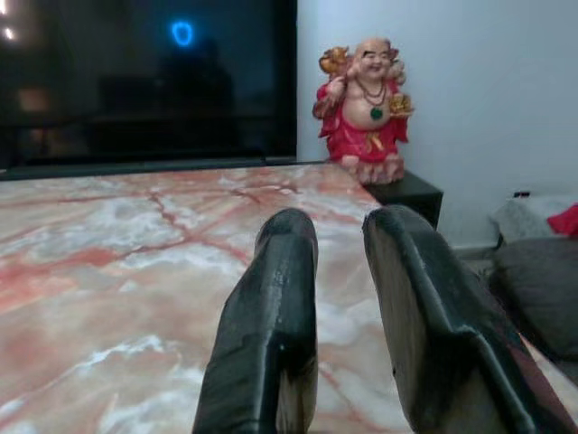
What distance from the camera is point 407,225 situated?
0.080 m

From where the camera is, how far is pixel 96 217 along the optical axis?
553 mm

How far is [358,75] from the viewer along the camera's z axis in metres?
1.137

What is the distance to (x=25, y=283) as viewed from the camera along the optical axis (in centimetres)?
38.8

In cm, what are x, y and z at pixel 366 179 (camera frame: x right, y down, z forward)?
(25.1, -11.8, 118.0)

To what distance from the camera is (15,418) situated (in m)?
0.241

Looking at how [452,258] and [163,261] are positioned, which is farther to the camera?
[163,261]

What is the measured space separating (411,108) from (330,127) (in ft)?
0.888

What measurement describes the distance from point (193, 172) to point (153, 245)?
35.0 centimetres

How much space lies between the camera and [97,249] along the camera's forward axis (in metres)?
0.457

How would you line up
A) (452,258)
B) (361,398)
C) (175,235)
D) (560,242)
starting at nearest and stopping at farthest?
(452,258) < (361,398) < (175,235) < (560,242)

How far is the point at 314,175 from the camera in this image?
0.751m

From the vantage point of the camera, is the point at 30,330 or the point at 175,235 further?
the point at 175,235

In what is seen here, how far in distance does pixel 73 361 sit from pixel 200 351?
0.099m

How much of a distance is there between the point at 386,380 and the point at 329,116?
98.2 centimetres

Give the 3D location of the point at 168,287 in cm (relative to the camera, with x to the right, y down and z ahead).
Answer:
(-12.7, 7.5, 37.8)

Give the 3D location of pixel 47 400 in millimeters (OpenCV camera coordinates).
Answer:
(-170, 129, 253)

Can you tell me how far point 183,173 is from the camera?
778 millimetres

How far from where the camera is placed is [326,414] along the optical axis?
0.792 ft

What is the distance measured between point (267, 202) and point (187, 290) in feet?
0.872

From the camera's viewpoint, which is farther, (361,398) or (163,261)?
(163,261)

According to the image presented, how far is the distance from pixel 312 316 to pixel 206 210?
529 mm

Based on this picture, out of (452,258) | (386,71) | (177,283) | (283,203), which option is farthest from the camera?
(386,71)
